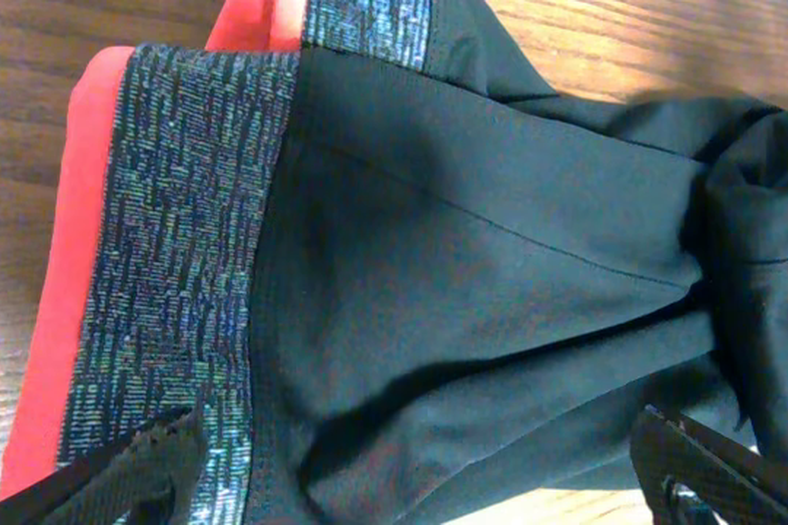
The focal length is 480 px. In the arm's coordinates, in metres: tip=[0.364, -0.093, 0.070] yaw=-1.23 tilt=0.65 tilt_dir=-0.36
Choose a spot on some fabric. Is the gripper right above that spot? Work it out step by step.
Fabric: pixel (550, 260)
Going straight down, the gripper lands at: (326, 370)
Gap right in the image: about 0.092 m
Gap up in the image: about 0.039 m
Image right, in the arm's axes = (cos(yaw), sin(yaw)) = (cos(-1.23), sin(-1.23)) = (0.334, -0.942)
Image up, in the arm's axes = (-sin(yaw), cos(yaw)) = (0.942, 0.334)
Move = gap right * image right + gap up * image up = 0.092 * (0.334, -0.942) + 0.039 * (0.942, 0.334) = (0.067, -0.074) m
Target = tip + move = (0.364, -0.093) + (0.067, -0.074) = (0.431, -0.167) m
Distance to move = sqrt(0.067^2 + (-0.074)^2) = 0.100 m
Lined up (within 0.02 m)? 0.100 >= 0.02, so no
